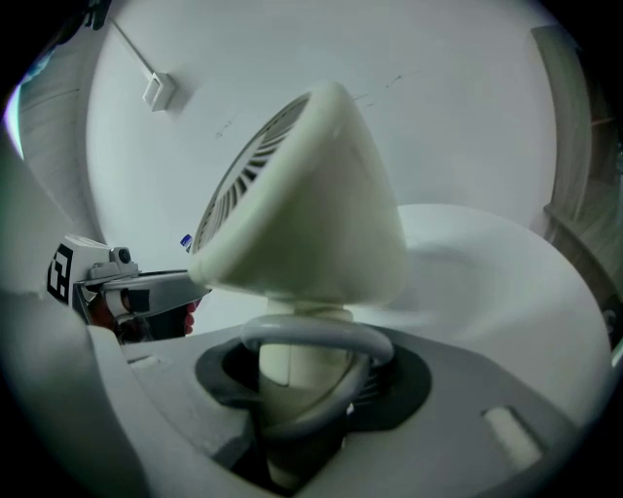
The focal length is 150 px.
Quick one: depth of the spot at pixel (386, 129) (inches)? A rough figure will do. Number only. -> 9
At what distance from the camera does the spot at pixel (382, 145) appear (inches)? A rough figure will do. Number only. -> 10
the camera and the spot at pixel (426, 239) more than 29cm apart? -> nope
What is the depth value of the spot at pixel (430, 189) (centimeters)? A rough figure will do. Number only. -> 29
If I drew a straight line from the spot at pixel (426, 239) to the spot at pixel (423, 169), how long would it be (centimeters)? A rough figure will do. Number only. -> 24
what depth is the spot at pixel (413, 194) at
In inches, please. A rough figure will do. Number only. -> 12
